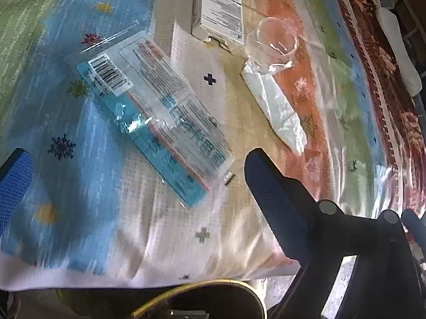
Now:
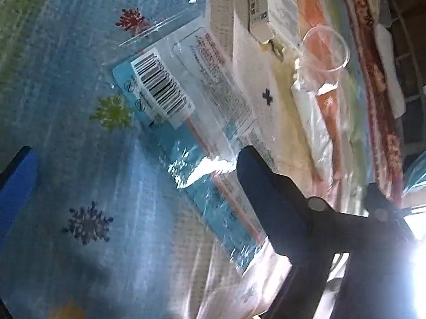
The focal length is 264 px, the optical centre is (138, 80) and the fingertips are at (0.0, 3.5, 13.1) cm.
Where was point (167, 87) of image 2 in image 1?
[113, 74]
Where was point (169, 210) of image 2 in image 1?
[119, 149]
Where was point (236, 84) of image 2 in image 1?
[173, 71]
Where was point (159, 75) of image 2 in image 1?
[107, 67]
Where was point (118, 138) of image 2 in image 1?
[80, 101]
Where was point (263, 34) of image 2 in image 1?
[202, 34]
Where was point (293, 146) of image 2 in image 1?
[244, 116]
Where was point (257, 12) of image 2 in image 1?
[196, 19]
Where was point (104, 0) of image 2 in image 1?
[75, 30]
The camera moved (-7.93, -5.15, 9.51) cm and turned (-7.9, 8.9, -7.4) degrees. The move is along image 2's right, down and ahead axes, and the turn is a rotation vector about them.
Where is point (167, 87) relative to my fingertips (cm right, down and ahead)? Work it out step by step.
In image 1: (113, 74)
Lens distortion: small
Without the rotation = (113, 74) rotated by (7.9, -8.9, 7.4) degrees = (74, 31)
Parallax in x = 74 − 167 = -93 px
Pixels from centre = 74 − 138 = -64 px
Depth = (focal length × move right − pixels from centre × move ahead) ÷ parallax = (264 × (-7.93) − (-64) × 9.51) ÷ (-93) = (-2093.52 − (-608.64)) ÷ (-93) = -1484.88 ÷ (-93) = 16.0 cm
Right of the camera = (x − centre x) × depth ÷ focal length = (167 − 138) × 16.0 ÷ 264 = 1.8 cm
Down from the camera = (y − centre y) × depth ÷ focal length = (87 − 80) × 16.0 ÷ 264 = 0.4 cm
Offset = (right, down, depth) − fingertips = (1.8, 0.4, 16.0) − (0.0, 3.5, 13.1) = (1.8, -3.1, 2.9) cm
Is that point where the fingertips would close? no
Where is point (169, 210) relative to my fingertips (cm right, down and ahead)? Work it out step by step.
In image 1: (119, 149)
Lens distortion: too large to triangulate
Depth by eye ≈ 13.7 cm
Right of the camera ≈ 1.8 cm
Down from the camera ≈ 7.5 cm
Offset = (right, down, depth) − fingertips = (1.8, 7.5, 13.7) − (0.0, 3.5, 13.1) = (1.8, 4.0, 0.6) cm
Is that point where the fingertips would close? no
